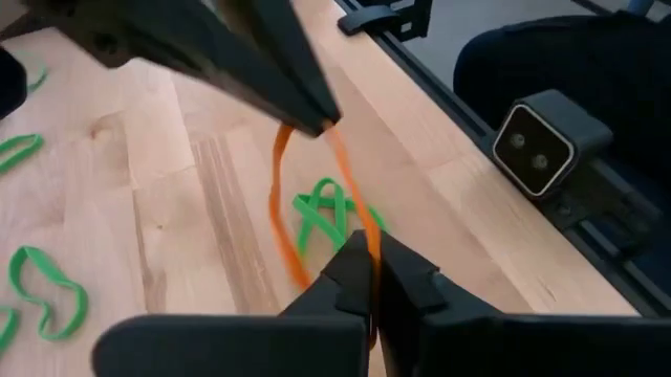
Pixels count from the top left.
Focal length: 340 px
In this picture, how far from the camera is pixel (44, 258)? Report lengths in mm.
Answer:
214 mm
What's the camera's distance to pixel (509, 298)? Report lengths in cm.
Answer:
17.5 cm
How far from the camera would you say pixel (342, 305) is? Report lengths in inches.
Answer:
2.4 in
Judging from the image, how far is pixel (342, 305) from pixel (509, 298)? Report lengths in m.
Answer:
0.148 m
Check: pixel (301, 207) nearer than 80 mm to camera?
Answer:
No
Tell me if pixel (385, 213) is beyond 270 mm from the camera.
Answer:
No
